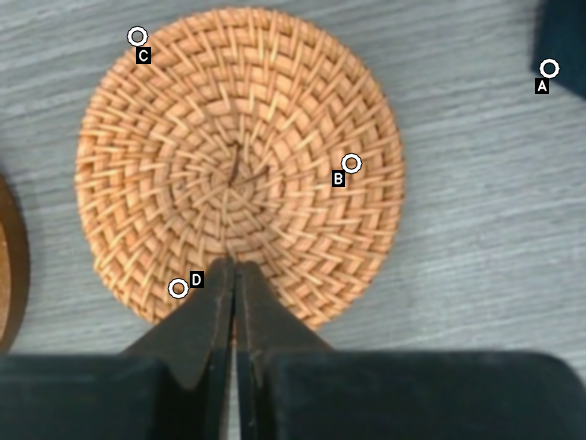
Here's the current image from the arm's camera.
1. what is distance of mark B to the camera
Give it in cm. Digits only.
15.0
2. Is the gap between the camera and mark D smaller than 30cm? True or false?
true
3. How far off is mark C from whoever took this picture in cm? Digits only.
14.9
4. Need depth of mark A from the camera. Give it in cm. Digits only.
14.9
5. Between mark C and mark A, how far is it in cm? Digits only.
11.8
